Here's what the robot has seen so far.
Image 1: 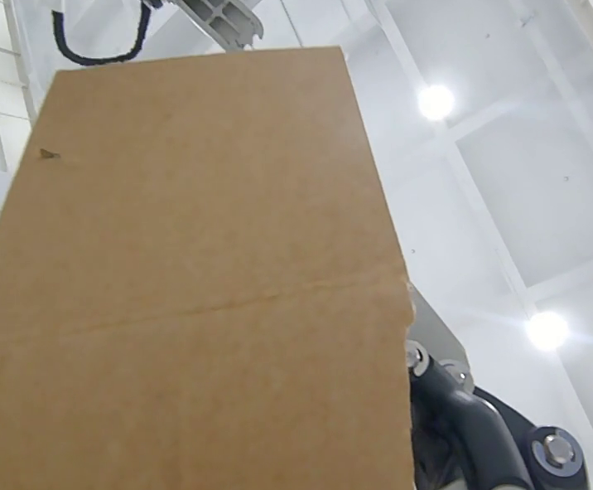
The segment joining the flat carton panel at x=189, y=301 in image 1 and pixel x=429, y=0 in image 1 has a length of 5.93 m.
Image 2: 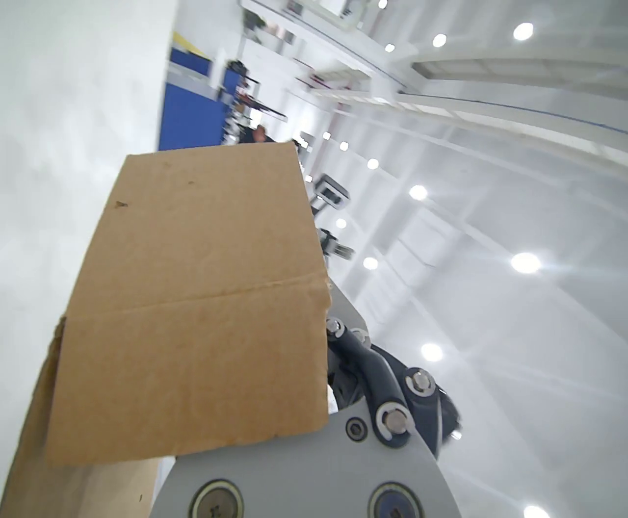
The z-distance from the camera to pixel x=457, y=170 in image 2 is 5.28 m.
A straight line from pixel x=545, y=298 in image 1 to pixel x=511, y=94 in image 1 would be 2.45 m long.
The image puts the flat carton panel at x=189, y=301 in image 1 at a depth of 0.07 m.
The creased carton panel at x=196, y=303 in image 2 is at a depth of 0.06 m.
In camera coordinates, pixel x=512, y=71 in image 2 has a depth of 3.54 m.
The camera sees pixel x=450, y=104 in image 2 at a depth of 4.56 m.
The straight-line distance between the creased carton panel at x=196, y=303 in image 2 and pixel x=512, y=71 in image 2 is 5.92 m.
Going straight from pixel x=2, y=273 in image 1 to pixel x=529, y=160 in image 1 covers 5.12 m.
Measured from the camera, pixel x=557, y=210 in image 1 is 4.16 m away.
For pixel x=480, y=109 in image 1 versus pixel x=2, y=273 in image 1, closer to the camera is pixel x=2, y=273 in image 1.
